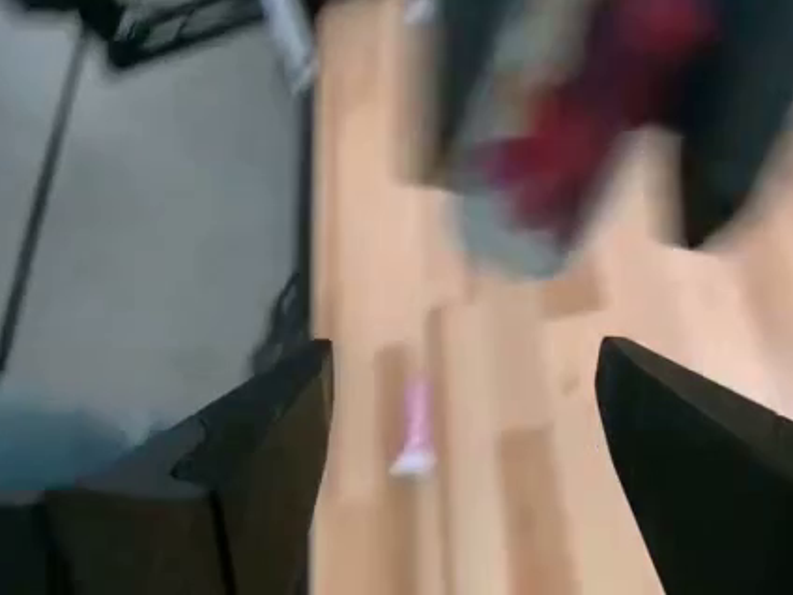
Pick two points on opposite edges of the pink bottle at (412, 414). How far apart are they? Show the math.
Physical size ≈ 7.3 cm
Endpoints: (412, 375), (412, 476)
Apparent size = 476 - 375 = 101 px
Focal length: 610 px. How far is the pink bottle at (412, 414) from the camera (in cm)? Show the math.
Depth = focal length · physical size / apparent size = 610 · 7.3 / 101 = 44.1 cm
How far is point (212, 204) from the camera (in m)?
1.752
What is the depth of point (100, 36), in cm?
68.7
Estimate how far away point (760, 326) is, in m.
0.391
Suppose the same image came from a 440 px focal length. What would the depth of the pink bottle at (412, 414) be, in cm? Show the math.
Depth = focal length · physical size / apparent size = 440 · 7.3 / 101 = 31.8 cm
